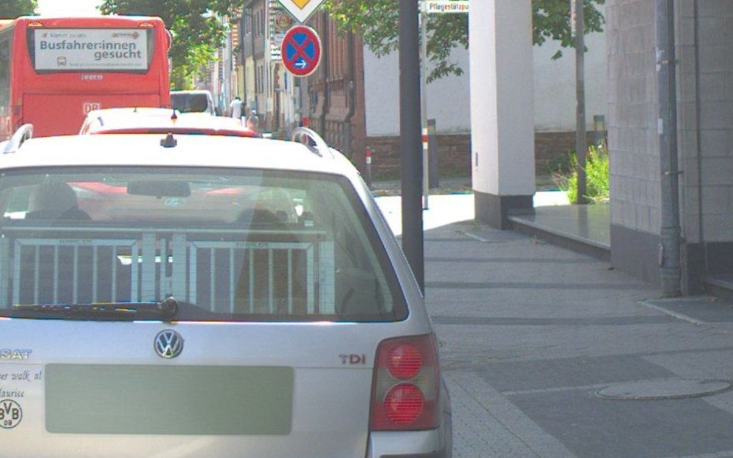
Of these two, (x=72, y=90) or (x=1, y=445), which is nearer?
(x=1, y=445)

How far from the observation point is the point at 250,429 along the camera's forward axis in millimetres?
7403

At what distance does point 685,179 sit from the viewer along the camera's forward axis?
66.9ft

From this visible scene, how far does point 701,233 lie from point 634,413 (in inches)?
251

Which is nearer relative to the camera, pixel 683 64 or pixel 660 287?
pixel 683 64

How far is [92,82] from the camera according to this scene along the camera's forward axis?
137 ft

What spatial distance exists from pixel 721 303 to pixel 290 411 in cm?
1192

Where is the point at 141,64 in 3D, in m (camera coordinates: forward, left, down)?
(41.82, 3.50, -2.53)

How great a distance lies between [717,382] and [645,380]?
18.5 inches

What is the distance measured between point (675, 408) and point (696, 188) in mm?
6280

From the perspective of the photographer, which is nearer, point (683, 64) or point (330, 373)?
point (330, 373)

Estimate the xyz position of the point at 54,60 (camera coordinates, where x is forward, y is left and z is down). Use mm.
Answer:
(41533, 4819, -2581)

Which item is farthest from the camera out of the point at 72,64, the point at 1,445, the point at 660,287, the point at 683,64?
the point at 72,64

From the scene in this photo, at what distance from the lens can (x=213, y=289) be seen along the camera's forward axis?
7.61 meters

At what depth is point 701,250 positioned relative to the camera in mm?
19517

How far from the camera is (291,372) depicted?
24.1 feet

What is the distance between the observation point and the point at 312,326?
7488 millimetres

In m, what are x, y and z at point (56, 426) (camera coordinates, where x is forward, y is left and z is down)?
(7.28, 0.84, 0.53)

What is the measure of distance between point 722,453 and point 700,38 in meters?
8.32

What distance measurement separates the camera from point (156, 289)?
7610 mm

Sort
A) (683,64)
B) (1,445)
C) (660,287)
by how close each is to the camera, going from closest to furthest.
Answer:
(1,445)
(683,64)
(660,287)

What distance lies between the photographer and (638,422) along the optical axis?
12.9 meters

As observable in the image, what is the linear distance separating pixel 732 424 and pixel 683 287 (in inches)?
299
